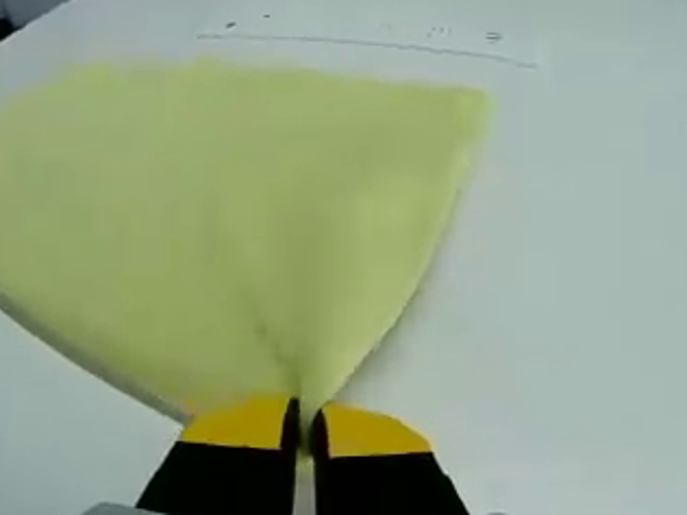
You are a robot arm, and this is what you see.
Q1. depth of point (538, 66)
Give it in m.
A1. 0.268 meters

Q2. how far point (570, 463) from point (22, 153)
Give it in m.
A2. 0.325 meters

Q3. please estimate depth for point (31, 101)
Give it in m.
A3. 0.295 meters

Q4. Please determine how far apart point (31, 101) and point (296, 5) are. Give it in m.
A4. 0.258 meters

